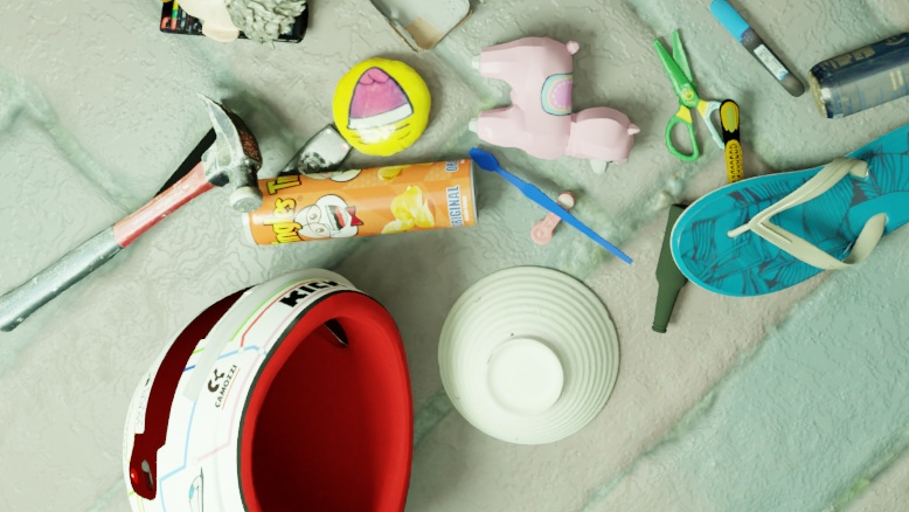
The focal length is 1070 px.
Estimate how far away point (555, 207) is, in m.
1.003
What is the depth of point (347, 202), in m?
0.972
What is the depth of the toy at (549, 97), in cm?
99.6
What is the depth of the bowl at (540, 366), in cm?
101.3
